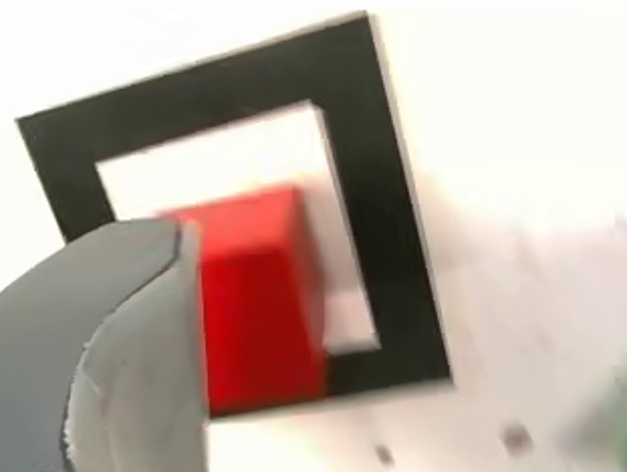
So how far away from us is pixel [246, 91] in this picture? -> about 203 mm
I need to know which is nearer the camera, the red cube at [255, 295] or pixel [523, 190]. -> the red cube at [255, 295]
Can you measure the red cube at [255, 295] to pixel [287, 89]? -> about 55 mm
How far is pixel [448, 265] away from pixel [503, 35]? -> about 59 mm
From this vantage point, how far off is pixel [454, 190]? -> about 211 mm
